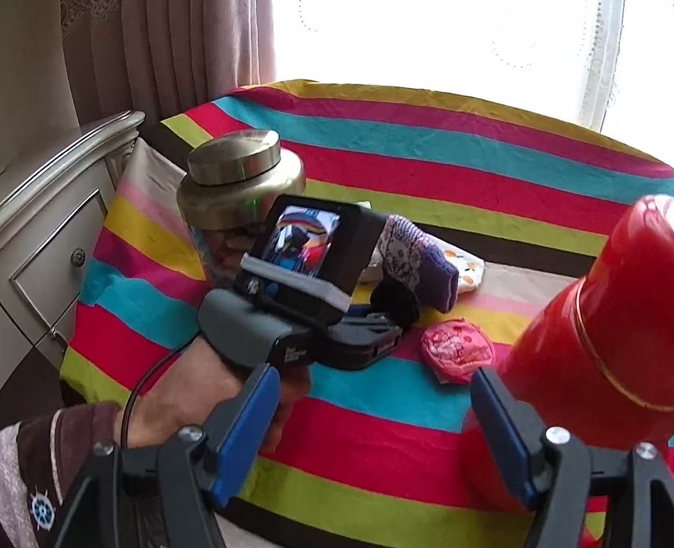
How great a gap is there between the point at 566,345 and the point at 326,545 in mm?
215

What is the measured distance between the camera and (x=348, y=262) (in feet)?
0.627

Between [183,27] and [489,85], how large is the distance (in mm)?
555

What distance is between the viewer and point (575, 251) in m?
0.378

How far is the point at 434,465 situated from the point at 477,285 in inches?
8.26

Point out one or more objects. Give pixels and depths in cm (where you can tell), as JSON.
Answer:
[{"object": "thermos", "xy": [629, 344], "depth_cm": 9.1}, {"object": "pale dresser", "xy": [21, 247]}]

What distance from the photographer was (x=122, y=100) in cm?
48.7

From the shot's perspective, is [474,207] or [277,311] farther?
[474,207]

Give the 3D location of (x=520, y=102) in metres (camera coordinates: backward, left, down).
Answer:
(-0.468, -0.319, -0.313)

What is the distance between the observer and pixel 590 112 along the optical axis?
42.1cm

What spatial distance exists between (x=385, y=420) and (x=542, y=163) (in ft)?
1.468

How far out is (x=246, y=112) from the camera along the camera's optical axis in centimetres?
53.1

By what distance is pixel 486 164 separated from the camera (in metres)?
0.451

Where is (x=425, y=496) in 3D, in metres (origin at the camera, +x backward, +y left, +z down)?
(-0.208, -0.064, 0.173)

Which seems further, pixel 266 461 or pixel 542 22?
pixel 542 22

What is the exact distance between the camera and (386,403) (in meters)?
0.274

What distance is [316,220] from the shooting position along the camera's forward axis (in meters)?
0.213

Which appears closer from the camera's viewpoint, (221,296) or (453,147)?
(221,296)
